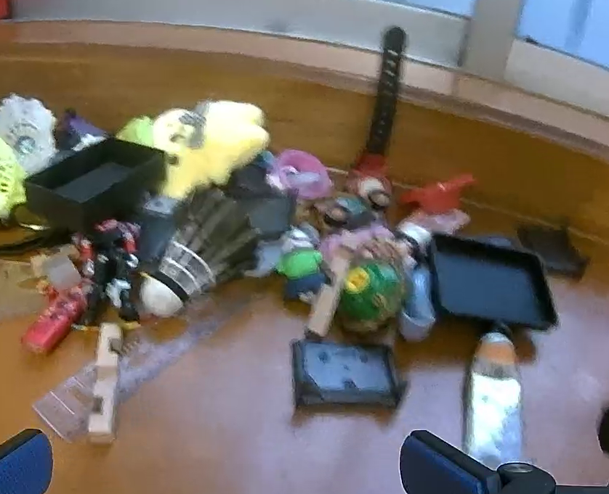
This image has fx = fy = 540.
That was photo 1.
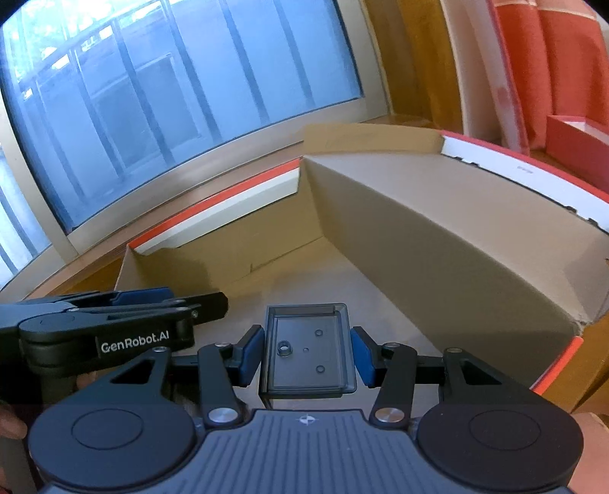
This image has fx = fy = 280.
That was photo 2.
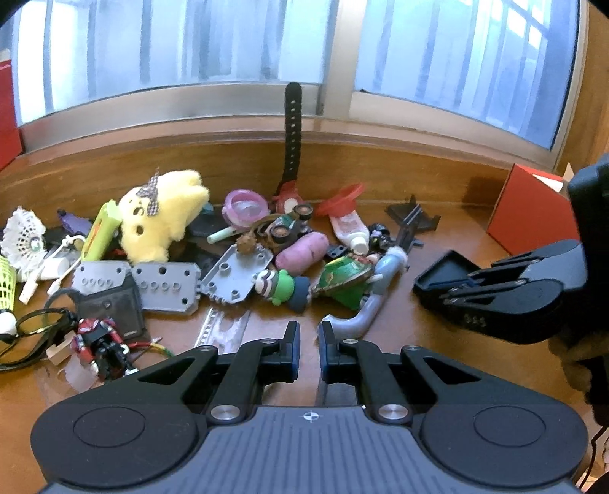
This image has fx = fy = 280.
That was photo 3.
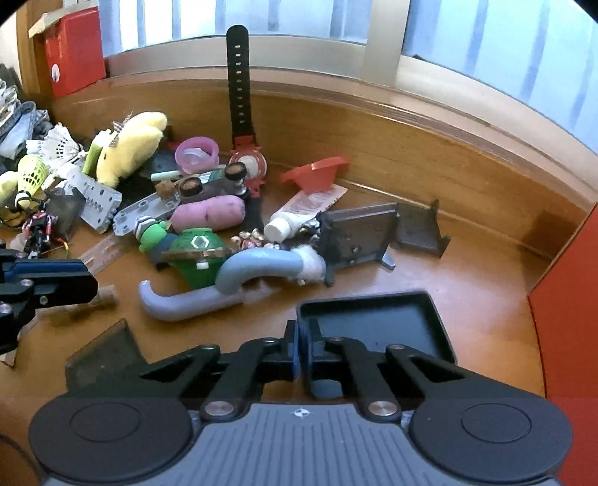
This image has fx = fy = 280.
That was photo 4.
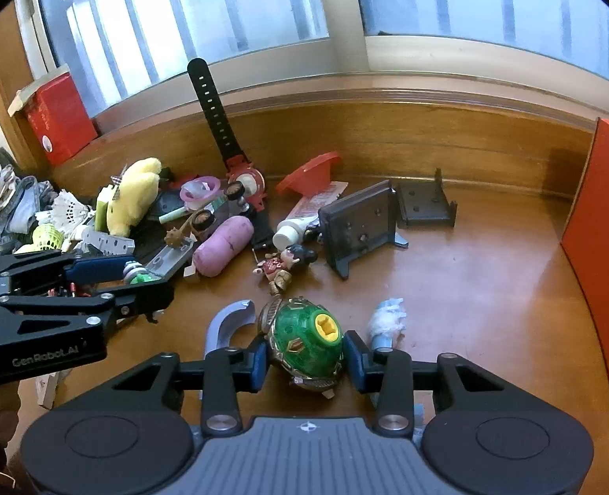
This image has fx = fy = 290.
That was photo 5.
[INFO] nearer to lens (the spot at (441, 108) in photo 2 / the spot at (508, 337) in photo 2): spot at (508, 337) in photo 2
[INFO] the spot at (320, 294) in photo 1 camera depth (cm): 34.3
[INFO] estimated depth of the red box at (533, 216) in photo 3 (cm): 30.0
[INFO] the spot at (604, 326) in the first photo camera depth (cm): 39.2
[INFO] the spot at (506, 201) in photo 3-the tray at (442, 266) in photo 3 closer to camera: tray at (442, 266) in photo 3
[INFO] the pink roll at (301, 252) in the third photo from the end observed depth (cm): 25.0
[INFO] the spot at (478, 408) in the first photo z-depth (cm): 30.2
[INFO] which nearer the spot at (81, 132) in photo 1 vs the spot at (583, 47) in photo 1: spot at (81, 132) in photo 1
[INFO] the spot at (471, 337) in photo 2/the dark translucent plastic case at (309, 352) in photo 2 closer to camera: dark translucent plastic case at (309, 352) in photo 2
